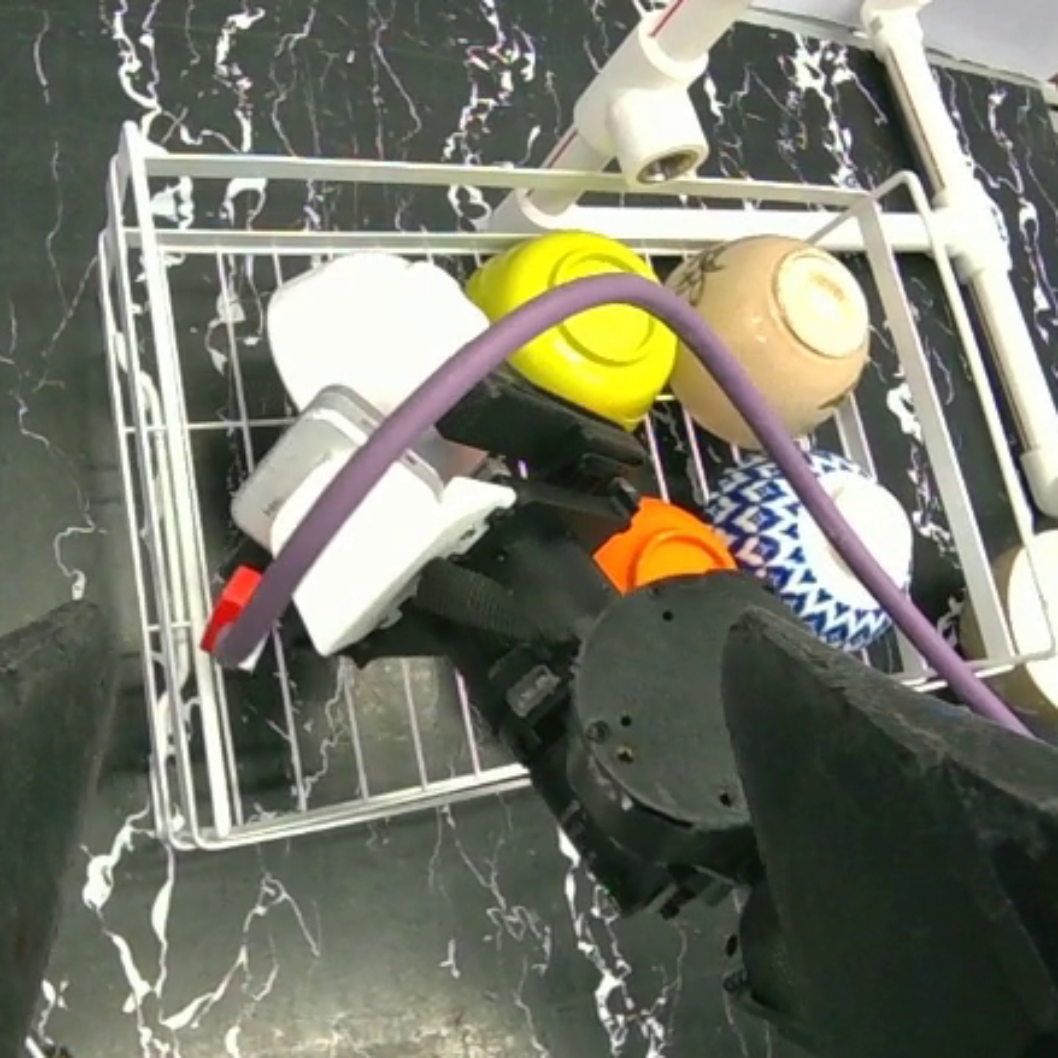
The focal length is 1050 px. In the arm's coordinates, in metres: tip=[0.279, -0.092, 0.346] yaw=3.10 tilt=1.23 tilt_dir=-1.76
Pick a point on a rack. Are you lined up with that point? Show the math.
Rack: pixel (312, 743)
Where the gripper would land if lowered vertically: (119, 773)
Error right in the picture ≈ 0.083 m
Error up in the picture ≈ 0.015 m
Picture right, in the arm's axes = (cos(yaw), sin(yaw)) = (cos(3.10), sin(3.10)) = (-0.999, 0.042)
Picture up, in the arm's axes = (-sin(yaw), cos(yaw)) = (-0.042, -0.999)
Move = error right × picture right + error up × picture up = 0.083 × (-0.999, 0.042) + 0.015 × (-0.042, -0.999) = (-0.084, -0.011) m
Goal = tip + move = (0.279, -0.092) + (-0.084, -0.011) = (0.195, -0.103) m
Distance to move = √((-0.084)² + (-0.011)²) = 0.085 m
Lined up (within 0.02 m)? 0.085 ≥ 0.02, so no
